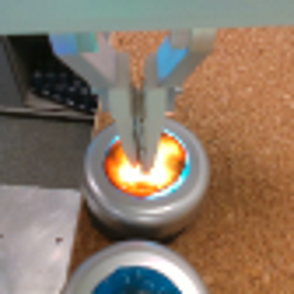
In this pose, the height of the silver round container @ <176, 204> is 38 mm.
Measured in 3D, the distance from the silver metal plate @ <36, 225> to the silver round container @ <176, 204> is 520 mm.
